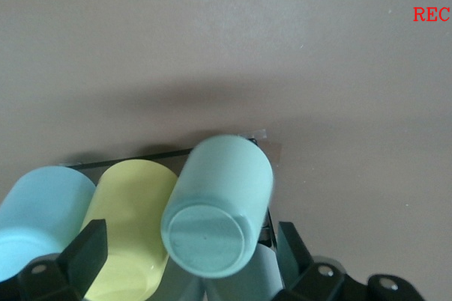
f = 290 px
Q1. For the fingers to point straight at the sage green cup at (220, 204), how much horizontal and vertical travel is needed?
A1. 1.4 centimeters right, 1.0 centimeters up

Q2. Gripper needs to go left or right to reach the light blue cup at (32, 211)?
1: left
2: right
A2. 1

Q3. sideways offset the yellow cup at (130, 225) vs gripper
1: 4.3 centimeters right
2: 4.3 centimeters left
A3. 2

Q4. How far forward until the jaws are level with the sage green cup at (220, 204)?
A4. 0.9 centimeters

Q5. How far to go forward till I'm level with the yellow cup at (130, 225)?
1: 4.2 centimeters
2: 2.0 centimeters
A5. 2

